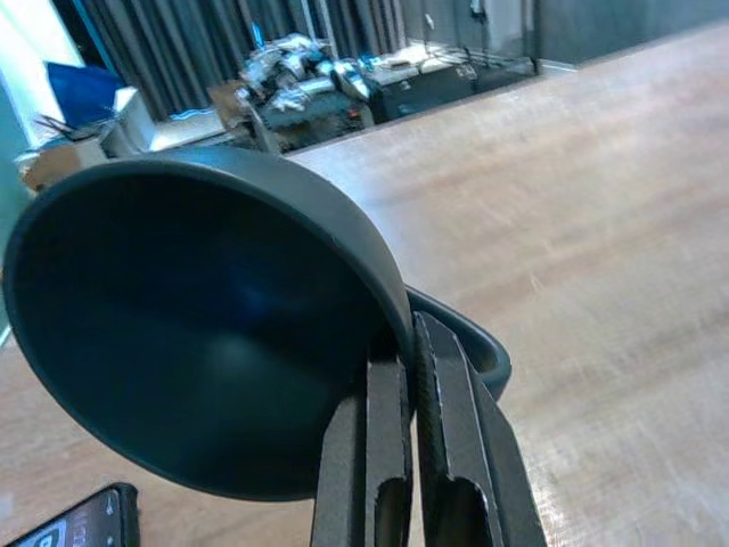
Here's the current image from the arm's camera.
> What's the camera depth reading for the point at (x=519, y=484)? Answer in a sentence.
The distance between the lens and the point at (x=519, y=484) is 2.4in.
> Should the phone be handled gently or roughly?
Gently
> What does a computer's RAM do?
Temporarily stores data in use
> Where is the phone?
The phone is on the wooden table.
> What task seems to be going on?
Gripping and lifting a dark cup
